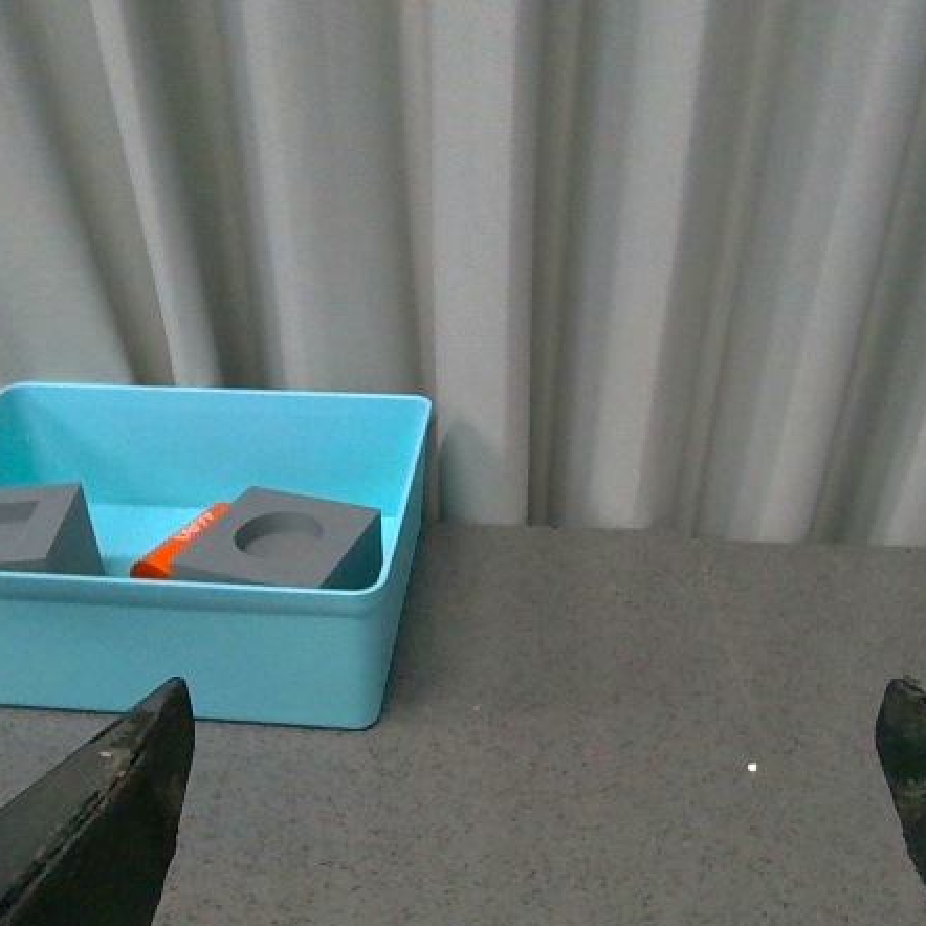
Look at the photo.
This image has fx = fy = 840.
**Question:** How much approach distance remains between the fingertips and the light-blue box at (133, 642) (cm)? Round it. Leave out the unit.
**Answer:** 26

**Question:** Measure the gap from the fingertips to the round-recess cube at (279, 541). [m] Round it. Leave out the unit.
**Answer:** 0.41

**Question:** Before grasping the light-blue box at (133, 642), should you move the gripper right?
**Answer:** no

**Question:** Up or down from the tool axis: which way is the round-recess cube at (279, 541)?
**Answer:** down

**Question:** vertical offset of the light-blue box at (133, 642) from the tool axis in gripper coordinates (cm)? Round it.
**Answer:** down 20

